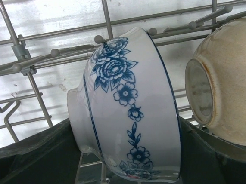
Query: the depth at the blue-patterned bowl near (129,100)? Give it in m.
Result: 0.096 m or so.
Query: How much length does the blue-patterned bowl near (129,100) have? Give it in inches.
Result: About 3.6 in, I think.
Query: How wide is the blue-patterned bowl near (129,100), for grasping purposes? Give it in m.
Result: About 0.063 m.
